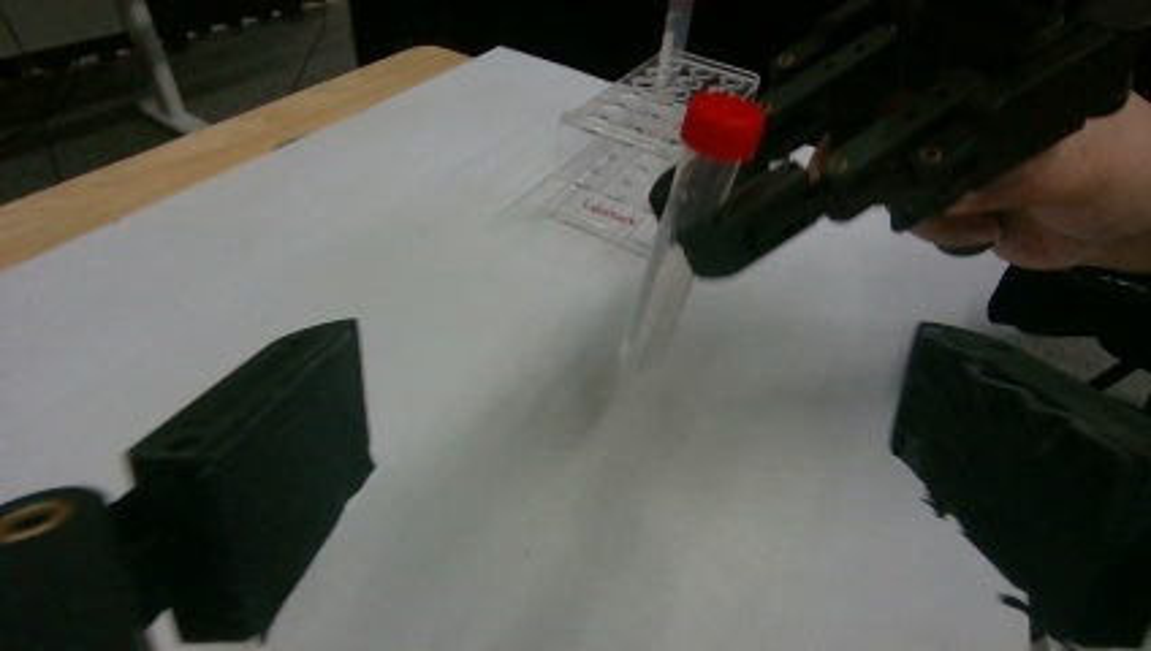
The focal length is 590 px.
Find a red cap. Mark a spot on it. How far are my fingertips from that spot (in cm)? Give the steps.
Where the fingertips would meet: at (629, 360), depth ≈ 11.2 cm
Red cap: at (726, 117), depth ≈ 15.2 cm
Forward = object depth − fingertip depth = 15.2 − 11.2 = 4.0 cm
Right of the fingertips ≈ 2.9 cm
Down from the fingertips ≈ -6.1 cm
Straight-line distance = √(forward² + right² + down²) = √(4.0² + 2.9² + (-6.1)²) = 7.8 cm
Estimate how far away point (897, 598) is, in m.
0.233
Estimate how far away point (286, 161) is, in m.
0.413
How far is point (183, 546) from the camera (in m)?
0.062
